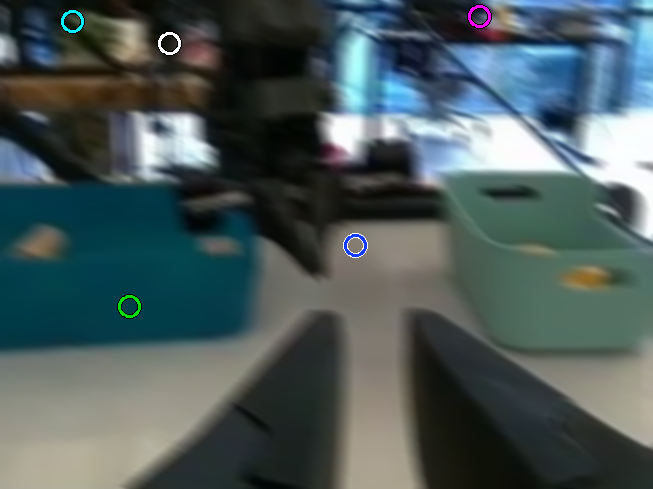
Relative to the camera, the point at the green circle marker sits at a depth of 0.49 meters.
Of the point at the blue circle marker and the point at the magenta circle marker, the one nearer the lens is the point at the blue circle marker.
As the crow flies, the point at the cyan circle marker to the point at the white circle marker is 0.31 meters.
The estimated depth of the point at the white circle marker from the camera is 1.79 meters.
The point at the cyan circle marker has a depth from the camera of 1.89 meters.
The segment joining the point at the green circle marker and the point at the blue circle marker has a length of 0.26 meters.
